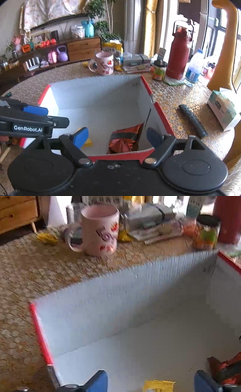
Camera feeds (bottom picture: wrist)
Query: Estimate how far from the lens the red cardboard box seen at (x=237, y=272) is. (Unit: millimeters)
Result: 292
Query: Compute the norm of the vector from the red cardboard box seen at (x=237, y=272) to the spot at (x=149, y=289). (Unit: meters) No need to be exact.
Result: 0.13
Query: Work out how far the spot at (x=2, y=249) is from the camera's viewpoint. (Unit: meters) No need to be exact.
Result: 0.54
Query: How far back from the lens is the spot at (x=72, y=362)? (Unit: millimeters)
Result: 291
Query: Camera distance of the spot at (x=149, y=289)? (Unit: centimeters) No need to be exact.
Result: 30
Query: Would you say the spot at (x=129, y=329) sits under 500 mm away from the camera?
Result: yes
